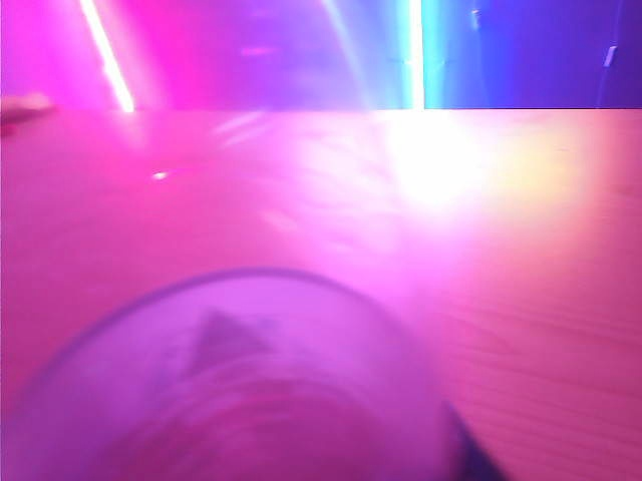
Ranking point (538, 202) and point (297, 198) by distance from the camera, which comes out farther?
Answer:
Point (297, 198), by depth.
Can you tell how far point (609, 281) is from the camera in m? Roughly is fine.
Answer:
It's 0.26 metres away.
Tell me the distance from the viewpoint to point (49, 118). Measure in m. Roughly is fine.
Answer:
Depth: 0.85 metres.
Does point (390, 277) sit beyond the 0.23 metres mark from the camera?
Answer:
yep
